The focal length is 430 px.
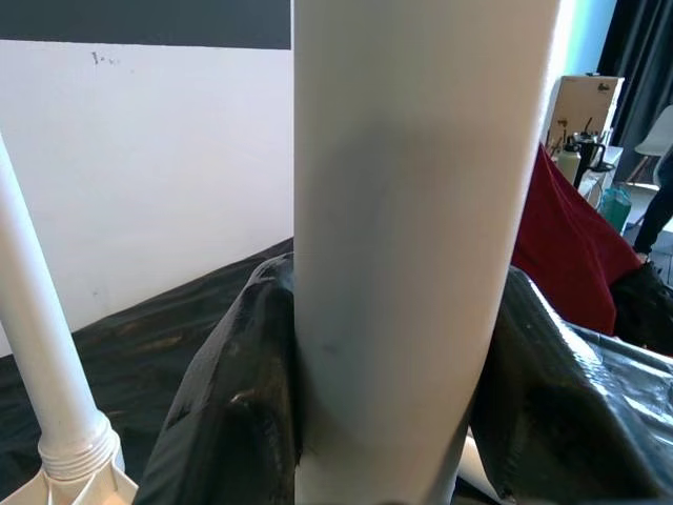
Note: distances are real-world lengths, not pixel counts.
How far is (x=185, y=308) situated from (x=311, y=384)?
0.725 meters

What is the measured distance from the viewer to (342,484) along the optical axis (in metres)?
0.071

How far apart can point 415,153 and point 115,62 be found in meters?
0.756

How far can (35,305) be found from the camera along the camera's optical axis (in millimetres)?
300

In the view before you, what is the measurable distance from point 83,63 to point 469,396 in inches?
29.34

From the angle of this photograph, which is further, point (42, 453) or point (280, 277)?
point (42, 453)

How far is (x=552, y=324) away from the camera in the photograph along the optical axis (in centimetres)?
6.2

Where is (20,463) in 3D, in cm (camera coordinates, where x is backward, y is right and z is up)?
(-43.4, -33.0, -21.6)

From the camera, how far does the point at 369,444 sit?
2.60 inches

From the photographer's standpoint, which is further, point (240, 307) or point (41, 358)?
point (41, 358)

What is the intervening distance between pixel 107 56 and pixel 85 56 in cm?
3.2

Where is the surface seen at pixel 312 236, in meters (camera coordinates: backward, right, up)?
(-0.060, -0.004, 0.002)

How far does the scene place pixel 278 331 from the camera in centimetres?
6.4

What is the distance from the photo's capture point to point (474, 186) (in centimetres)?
5.4

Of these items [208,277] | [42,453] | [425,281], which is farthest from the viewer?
[208,277]

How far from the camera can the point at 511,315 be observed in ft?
0.212

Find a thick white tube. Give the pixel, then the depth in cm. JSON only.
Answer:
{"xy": [410, 242], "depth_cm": 5.5}

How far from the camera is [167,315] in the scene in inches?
28.26
